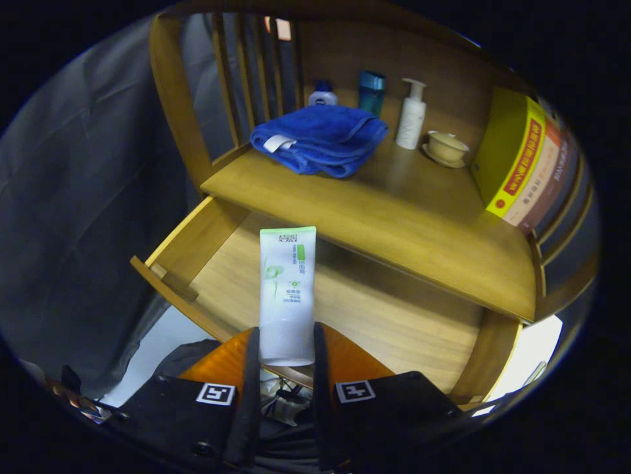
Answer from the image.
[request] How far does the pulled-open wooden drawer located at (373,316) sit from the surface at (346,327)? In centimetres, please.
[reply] 4.4
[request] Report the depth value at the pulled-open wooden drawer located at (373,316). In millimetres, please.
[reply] 281
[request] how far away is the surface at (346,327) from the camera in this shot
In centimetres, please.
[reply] 26.9
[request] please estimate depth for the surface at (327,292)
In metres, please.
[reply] 0.305
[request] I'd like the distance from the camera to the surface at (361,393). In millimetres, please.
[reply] 56
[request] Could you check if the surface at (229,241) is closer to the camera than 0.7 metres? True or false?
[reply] True
